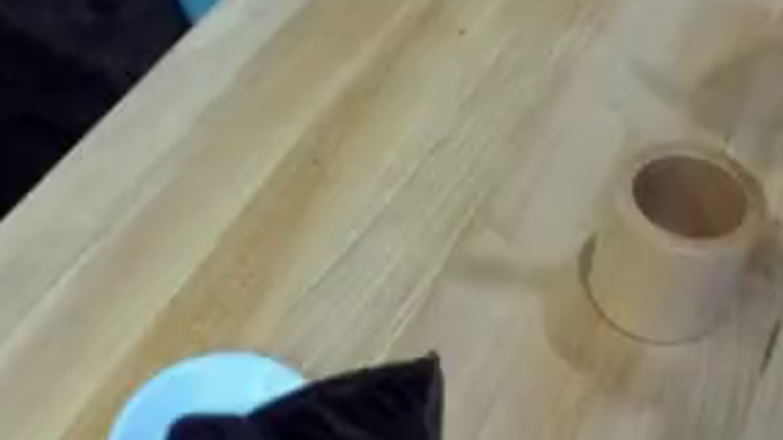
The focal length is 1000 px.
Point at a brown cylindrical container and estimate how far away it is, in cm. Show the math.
Location: (671, 290)
Edges: (641, 335), (708, 149)
Size in the image = √((708 − 641)² + (335 − 149)²) = 198 px
Physical size ≈ 7.8 cm
Distance from the camera = focal length × physical size ÷ size in the image = 1000 × 7.8 ÷ 198 = 39.4 cm
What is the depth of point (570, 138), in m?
0.478
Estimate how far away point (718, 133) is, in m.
0.487
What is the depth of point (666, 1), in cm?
54.7
